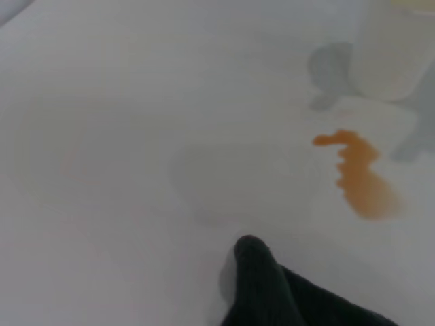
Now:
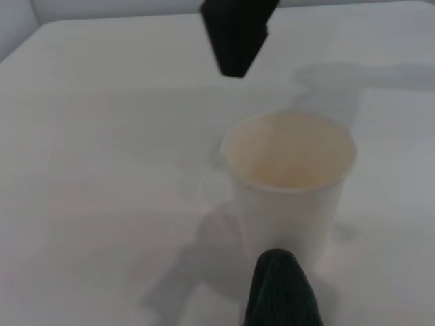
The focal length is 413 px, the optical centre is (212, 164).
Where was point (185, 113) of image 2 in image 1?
out of view
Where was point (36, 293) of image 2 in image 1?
[224, 58]
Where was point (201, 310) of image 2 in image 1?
[343, 96]
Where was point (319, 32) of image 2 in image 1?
out of view
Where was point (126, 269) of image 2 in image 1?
[289, 60]
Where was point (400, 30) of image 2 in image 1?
out of view
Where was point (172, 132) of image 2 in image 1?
out of view
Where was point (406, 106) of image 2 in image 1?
out of view
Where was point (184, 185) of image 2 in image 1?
[338, 18]
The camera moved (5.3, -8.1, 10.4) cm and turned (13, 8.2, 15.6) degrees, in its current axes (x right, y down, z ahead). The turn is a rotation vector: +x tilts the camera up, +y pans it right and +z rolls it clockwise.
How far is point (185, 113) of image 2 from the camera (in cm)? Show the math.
Match in image 1: out of view, so can't triangulate
Depth ≈ 41.2 cm
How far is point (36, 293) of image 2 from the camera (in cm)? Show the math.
Match in image 1: (224, 58)
Lens distortion: small
Corrected for the turn = (224, 58) rotated by (-13, -8.2, -15.6) degrees = (150, 161)
Disparity in y = 161 - 293 = -132 px
Pixels from centre = 161 - 164 = -3 px
Depth = (focal length * move down - pixels from centre * move ahead) / disparity = (413 * (-8.1) - (-3) * 10.4) / (-132) = (-3345.3 - (-31.2)) / (-132) = -3314.1 / (-132) = 25.1 cm
